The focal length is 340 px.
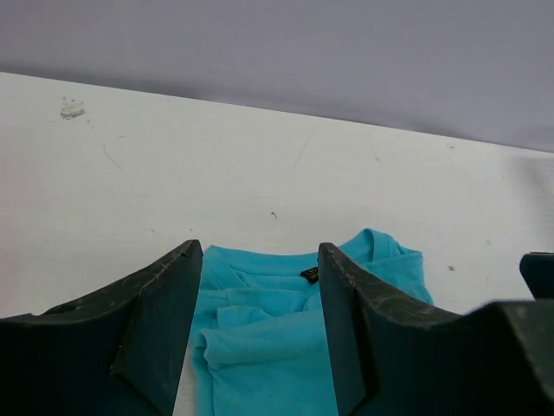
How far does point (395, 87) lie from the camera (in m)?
0.44

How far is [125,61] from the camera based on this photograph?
0.41 metres

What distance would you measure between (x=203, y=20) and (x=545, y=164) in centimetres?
52.9

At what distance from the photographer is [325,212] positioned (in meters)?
0.38

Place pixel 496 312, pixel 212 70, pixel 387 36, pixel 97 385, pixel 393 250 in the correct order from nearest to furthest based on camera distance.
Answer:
pixel 496 312 < pixel 97 385 < pixel 393 250 < pixel 387 36 < pixel 212 70

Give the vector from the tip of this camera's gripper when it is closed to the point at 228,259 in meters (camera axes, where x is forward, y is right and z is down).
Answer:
(0.174, -0.035, 0.029)

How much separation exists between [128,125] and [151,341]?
36.1cm

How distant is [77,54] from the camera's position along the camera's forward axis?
395 mm

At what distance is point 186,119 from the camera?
421 mm

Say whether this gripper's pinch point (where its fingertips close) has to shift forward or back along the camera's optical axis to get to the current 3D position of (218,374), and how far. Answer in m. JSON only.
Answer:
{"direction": "forward", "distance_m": 0.103}

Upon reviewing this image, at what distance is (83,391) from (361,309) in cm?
6.0

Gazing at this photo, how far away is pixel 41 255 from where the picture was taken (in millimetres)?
298

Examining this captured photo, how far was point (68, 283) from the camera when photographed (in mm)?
290

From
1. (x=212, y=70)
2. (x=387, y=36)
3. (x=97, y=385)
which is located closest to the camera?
(x=97, y=385)

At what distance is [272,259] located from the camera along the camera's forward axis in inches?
13.22

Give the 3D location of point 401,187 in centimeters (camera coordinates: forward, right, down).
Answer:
(42.7, 16.5, -3.0)

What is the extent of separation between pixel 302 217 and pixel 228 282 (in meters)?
0.11

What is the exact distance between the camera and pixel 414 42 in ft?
1.27

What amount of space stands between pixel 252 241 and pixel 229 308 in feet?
0.26

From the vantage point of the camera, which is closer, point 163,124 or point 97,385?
point 97,385

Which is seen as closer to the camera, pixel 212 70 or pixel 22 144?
pixel 22 144

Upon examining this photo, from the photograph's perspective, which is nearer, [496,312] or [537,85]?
[496,312]

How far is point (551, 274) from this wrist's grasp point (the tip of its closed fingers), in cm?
14.7

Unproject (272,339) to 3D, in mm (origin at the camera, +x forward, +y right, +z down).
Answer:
(260, 1, 98)

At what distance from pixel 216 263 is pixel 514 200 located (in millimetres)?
408

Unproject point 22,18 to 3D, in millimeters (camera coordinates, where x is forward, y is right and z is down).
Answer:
(361, -265, -206)

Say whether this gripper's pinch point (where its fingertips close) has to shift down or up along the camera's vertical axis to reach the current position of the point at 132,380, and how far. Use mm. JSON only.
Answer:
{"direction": "down", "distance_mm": 23}
